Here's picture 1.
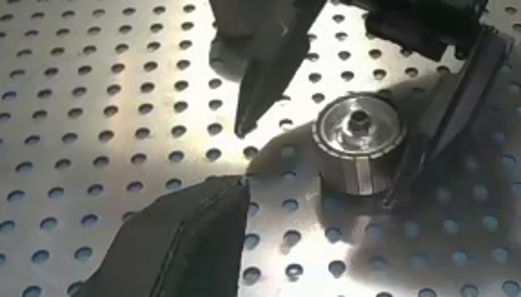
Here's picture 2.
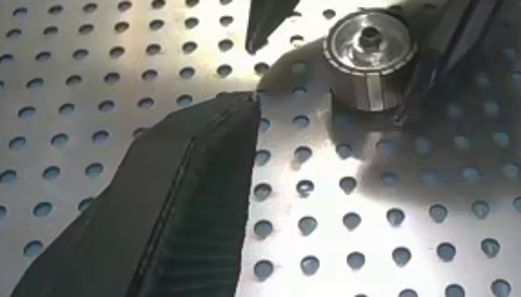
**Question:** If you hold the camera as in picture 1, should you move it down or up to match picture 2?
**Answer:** down

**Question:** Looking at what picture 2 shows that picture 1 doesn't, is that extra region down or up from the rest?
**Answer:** down

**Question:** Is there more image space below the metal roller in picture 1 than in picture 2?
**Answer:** no

